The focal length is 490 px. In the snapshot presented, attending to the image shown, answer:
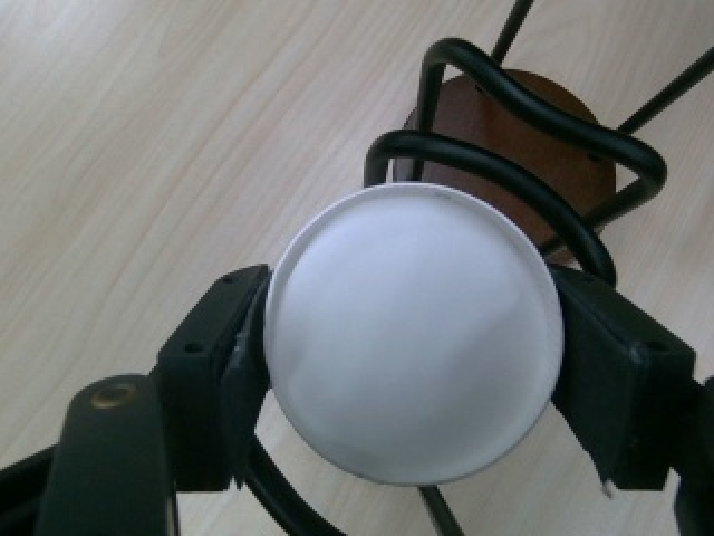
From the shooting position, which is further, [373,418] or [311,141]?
[311,141]

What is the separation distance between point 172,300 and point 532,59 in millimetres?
223

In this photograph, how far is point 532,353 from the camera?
0.080 metres

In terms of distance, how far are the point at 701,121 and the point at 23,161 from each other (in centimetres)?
35.1

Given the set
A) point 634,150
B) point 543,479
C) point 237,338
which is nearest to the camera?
point 237,338

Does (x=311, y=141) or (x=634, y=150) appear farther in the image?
(x=311, y=141)

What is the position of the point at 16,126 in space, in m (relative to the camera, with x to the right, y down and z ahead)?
(-0.177, -0.074, 0.250)

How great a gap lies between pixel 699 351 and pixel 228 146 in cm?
25.1

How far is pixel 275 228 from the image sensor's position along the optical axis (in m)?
0.240

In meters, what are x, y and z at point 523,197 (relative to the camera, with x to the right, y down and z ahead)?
(0.038, -0.016, 0.109)

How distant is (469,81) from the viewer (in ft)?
0.790

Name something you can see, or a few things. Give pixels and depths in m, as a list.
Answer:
- topmost cup (416, 329): 0.081 m
- holder (509, 168): 0.108 m

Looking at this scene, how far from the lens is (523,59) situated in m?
0.256

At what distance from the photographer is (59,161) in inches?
9.71

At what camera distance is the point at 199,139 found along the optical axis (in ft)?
0.815

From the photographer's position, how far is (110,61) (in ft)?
0.842

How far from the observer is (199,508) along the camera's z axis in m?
0.217

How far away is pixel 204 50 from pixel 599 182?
0.213 m
